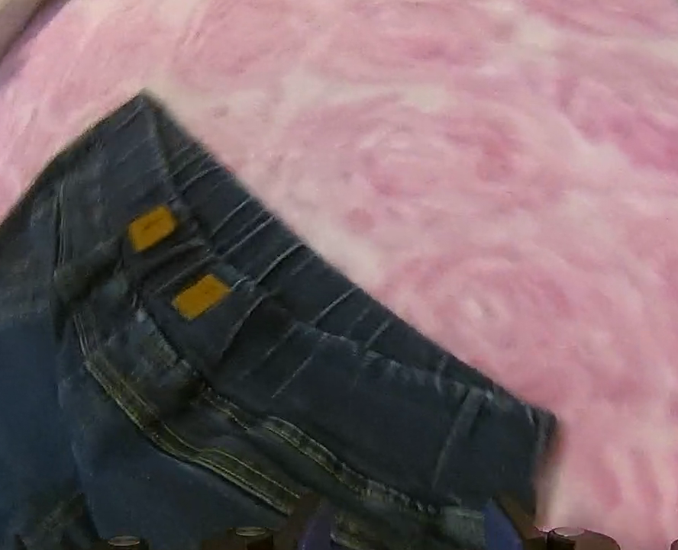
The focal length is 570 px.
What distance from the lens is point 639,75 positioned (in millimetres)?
254

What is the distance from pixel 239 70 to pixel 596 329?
0.266 m

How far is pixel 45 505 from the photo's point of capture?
252mm

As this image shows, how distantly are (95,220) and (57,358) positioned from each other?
0.087m

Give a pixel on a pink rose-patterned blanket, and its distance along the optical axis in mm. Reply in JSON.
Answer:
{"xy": [485, 95], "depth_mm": 278}

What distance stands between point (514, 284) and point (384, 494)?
101 mm

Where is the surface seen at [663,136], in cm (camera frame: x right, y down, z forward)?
(14.8, -7.2, 23.5)

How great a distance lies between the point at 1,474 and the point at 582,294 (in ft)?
1.028

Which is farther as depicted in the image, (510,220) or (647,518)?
(510,220)

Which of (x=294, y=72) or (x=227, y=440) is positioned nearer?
(x=227, y=440)

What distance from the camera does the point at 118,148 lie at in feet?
1.133

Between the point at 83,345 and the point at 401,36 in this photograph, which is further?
the point at 401,36

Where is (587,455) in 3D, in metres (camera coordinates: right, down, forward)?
(0.092, 0.065, 0.192)

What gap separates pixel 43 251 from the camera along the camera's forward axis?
1.063 ft

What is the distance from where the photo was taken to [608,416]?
0.640 feet

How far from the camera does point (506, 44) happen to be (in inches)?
11.38

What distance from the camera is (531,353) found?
0.710 feet

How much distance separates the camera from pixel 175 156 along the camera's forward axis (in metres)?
0.330
